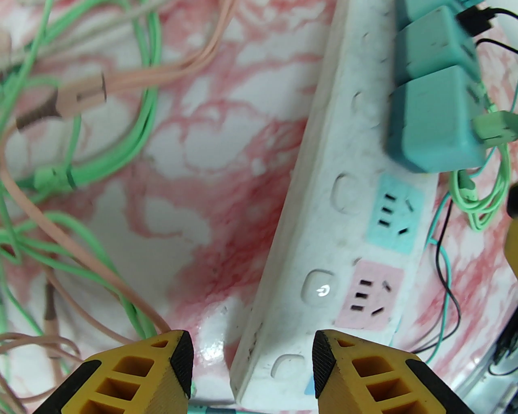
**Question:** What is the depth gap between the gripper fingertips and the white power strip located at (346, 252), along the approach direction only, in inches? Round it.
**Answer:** 1 inch in the pointing direction.

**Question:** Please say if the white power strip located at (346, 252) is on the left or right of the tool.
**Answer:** Right, no doubt.

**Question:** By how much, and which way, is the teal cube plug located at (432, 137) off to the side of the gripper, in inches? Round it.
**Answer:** That's 3 inches to the right.

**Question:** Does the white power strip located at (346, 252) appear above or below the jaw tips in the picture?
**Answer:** The white power strip located at (346, 252) appears above the jaw tips in the picture.

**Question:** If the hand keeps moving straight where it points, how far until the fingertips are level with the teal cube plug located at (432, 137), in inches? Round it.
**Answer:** Close to 1 inch.

